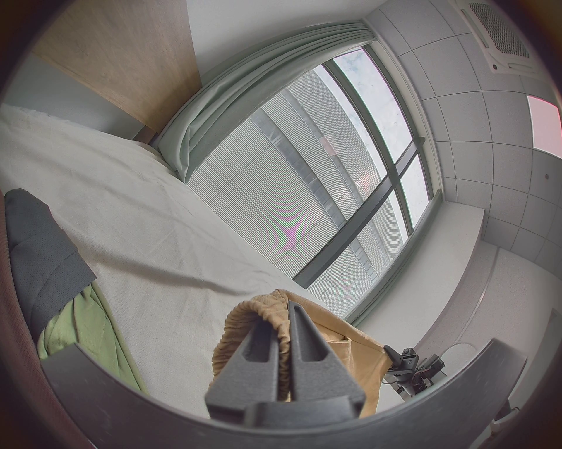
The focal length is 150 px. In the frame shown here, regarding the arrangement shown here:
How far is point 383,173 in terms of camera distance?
153.2cm

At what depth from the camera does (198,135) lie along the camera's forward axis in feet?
2.366

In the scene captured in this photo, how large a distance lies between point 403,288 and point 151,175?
2.580m

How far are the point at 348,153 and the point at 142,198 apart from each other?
1509mm

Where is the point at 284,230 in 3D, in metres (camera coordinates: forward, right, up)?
(1.242, 0.030, -0.043)

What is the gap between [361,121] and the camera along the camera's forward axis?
4.099 ft

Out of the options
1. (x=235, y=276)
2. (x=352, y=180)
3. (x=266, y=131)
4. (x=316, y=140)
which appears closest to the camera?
(x=235, y=276)

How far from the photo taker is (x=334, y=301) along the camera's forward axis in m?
1.573

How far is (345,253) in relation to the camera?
1.446 metres

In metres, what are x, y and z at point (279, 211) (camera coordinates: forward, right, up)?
(1.179, -0.010, 0.102)

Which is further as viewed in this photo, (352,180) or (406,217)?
(406,217)

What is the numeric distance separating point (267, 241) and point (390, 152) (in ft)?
5.831

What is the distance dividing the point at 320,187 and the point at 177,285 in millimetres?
1226

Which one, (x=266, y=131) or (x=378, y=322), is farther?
(x=378, y=322)

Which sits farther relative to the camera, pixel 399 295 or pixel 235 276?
pixel 399 295

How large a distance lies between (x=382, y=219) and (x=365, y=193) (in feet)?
1.268

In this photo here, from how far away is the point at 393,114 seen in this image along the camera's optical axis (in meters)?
1.366

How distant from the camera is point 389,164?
1.480m

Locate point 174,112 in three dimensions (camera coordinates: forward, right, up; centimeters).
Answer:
(63.8, -61.5, 64.8)

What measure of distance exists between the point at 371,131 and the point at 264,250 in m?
1.616

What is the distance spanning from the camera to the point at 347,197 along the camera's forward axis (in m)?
1.402

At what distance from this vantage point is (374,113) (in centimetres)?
125.8

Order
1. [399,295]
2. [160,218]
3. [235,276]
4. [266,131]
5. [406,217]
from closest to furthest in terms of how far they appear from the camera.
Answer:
[160,218] → [235,276] → [266,131] → [399,295] → [406,217]
